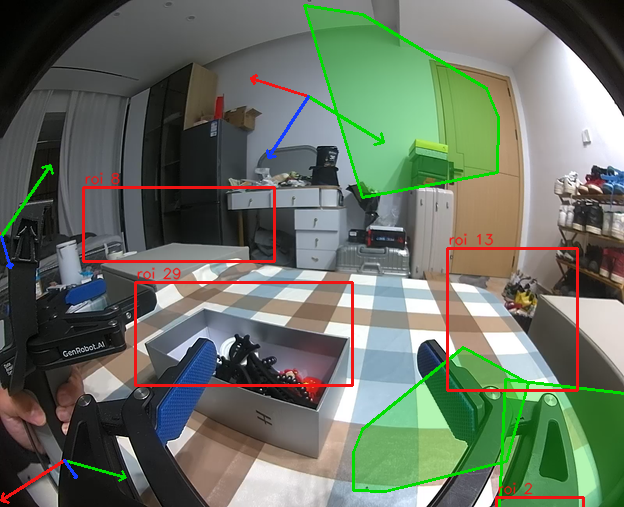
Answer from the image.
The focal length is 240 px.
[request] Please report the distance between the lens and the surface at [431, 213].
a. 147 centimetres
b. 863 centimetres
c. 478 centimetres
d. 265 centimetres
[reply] a
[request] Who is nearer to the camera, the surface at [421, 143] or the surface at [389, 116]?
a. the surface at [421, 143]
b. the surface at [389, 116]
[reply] a
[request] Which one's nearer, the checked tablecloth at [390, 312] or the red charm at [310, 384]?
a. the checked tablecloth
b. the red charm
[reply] b
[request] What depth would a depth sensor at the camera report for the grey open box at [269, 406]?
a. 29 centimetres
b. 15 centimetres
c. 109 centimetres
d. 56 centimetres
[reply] b
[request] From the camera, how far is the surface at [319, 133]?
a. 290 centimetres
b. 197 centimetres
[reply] b
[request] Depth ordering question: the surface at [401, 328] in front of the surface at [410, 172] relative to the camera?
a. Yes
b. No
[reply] a
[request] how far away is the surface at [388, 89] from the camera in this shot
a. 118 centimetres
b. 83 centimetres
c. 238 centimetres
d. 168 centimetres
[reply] d
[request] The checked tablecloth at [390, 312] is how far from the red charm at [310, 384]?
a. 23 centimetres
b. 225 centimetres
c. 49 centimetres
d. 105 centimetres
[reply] a
